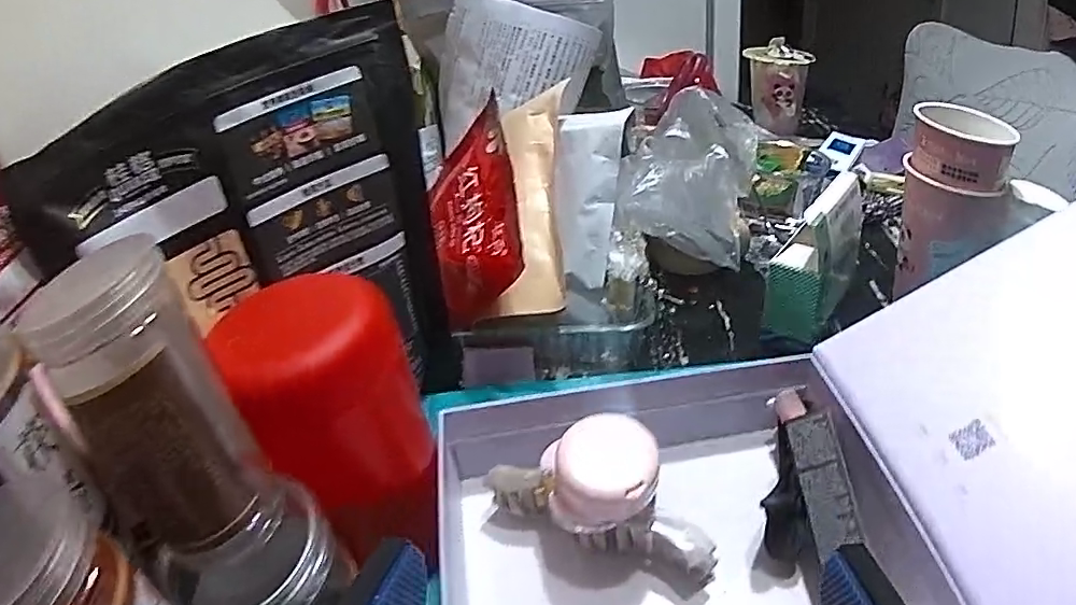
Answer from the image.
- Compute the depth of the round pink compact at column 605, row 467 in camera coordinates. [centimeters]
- Approximately 30 centimeters.
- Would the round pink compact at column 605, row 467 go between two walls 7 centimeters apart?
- Yes.
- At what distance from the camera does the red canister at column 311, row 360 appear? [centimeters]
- Approximately 25 centimeters.
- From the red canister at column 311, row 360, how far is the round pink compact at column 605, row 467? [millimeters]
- Approximately 140 millimeters.
